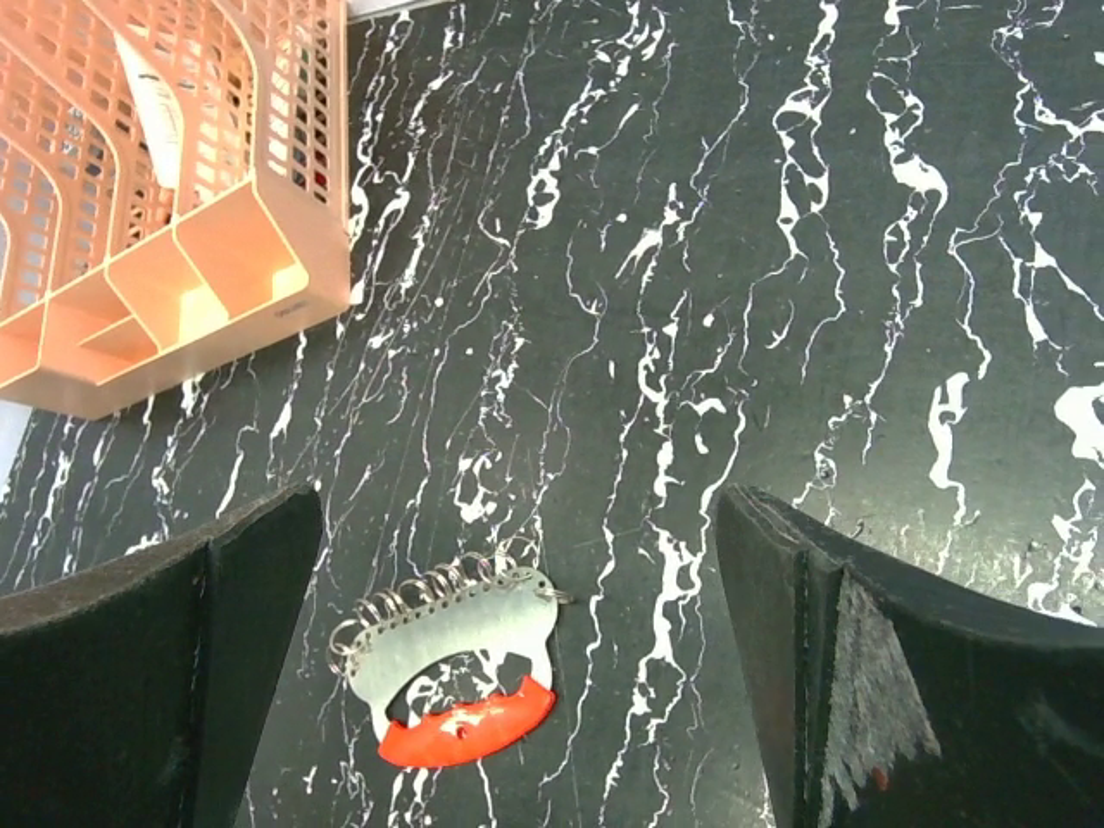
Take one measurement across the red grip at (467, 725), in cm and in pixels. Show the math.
Real size ~ 2.9 cm
Edge pixels: (460, 704), (478, 758)
Apparent size = sqrt((478 - 460)**2 + (758 - 704)**2) = 57 px
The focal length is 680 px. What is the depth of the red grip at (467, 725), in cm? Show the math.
Depth = focal length * real size / apparent size = 680 * 2.9 / 57 = 34.6 cm
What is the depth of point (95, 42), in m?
0.55
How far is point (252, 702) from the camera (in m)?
0.11
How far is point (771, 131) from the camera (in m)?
0.37
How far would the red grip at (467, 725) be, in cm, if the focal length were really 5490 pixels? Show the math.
Depth = focal length * real size / apparent size = 5490 * 2.9 / 57 = 279.3 cm
